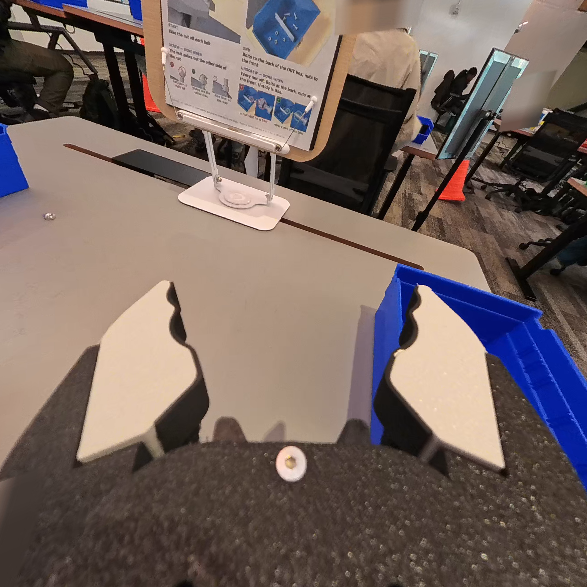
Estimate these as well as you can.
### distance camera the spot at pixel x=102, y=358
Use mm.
From where the picture was taken, the spot at pixel x=102, y=358 is about 76 millimeters away.

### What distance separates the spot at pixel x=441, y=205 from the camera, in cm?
Seen from the camera, the spot at pixel x=441, y=205 lies at a depth of 290.0 centimeters.

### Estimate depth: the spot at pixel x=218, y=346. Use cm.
The camera is separated from the spot at pixel x=218, y=346 by 32.6 centimeters.

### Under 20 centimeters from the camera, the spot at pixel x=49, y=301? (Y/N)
N.

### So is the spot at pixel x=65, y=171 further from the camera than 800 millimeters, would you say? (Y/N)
N.

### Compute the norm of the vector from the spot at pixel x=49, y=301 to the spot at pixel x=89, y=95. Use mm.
From the spot at pixel x=49, y=301 to the spot at pixel x=89, y=95 it is 2747 millimeters.

